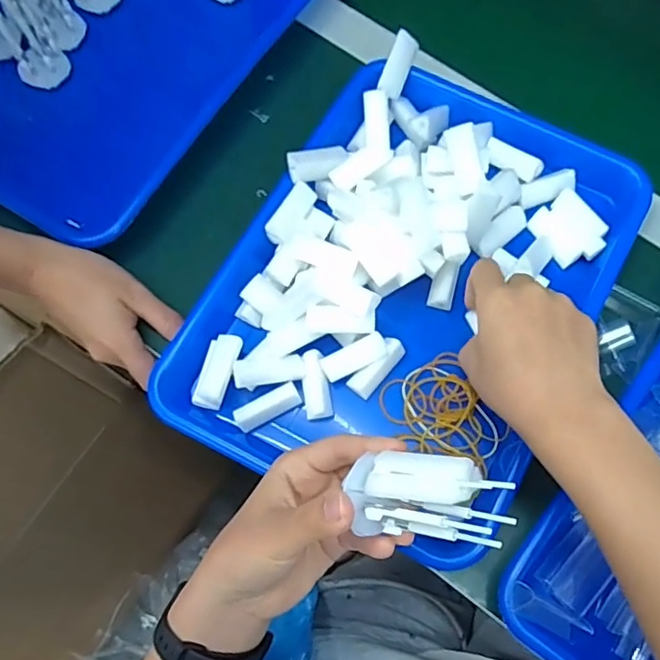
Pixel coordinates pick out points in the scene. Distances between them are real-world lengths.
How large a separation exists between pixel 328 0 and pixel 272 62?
77 millimetres

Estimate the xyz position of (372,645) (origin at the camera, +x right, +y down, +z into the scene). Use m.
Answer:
(0.036, 0.263, 0.444)

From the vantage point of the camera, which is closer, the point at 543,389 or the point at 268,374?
the point at 543,389

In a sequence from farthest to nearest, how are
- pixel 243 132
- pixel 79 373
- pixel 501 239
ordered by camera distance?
1. pixel 79 373
2. pixel 243 132
3. pixel 501 239

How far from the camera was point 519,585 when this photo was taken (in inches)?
12.46

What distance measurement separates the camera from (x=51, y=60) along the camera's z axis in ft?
1.702

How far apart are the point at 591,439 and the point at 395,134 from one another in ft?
1.006

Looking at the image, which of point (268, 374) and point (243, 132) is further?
point (243, 132)

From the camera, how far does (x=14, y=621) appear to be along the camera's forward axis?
2.172ft

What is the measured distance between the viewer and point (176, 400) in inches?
15.62

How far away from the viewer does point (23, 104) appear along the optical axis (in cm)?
54.7

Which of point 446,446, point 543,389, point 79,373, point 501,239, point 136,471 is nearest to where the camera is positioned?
point 543,389

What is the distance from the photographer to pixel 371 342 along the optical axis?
38.8cm

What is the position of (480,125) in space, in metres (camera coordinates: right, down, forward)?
(0.119, -0.155, 0.449)

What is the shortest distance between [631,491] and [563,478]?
33 millimetres

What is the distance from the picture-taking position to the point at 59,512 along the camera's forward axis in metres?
0.641

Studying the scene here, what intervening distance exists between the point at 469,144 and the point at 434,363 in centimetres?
15.6

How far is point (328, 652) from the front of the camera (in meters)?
0.452

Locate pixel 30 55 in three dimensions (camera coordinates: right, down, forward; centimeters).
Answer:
(-22.9, -21.0, 51.4)

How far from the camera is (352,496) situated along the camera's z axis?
0.250m

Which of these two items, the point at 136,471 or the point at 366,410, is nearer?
the point at 366,410

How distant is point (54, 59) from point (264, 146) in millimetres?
175

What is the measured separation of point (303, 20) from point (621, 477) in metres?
0.452
